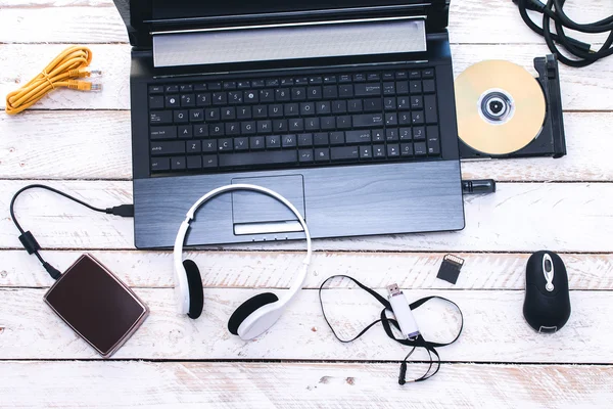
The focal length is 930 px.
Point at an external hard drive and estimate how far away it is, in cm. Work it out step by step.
Location: (96, 305)
Edge pixels: (62, 274), (130, 335)
Size in the image = √((130 - 62)² + (335 - 274)²) = 91 px
Real size ≈ 11.4 cm
Distance from the camera = focal length × real size / size in the image = 930 × 11.4 / 91 = 116.5 cm
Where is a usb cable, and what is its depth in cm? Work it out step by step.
Location: (30, 236)
Edge pixels: (19, 235), (133, 205)
Size in the image = √((133 - 19)² + (235 - 205)²) = 118 px
Real size ≈ 15.0 cm
Distance from the camera = focal length × real size / size in the image = 930 × 15.0 / 118 = 118.2 cm
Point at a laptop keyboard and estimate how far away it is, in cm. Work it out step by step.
Location: (293, 121)
Edge pixels: (150, 131), (436, 112)
Size in the image = √((436 - 150)² + (131 - 112)²) = 287 px
Real size ≈ 35.9 cm
Distance from the camera = focal length × real size / size in the image = 930 × 35.9 / 287 = 116.3 cm
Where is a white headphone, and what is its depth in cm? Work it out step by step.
Location: (251, 307)
Edge pixels: (202, 196), (260, 333)
Size in the image = √((260 - 202)² + (333 - 196)²) = 149 px
Real size ≈ 18.1 cm
Distance from the camera = focal length × real size / size in the image = 930 × 18.1 / 149 = 113.0 cm
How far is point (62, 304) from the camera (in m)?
1.164
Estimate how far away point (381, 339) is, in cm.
116.7
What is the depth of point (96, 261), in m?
1.175
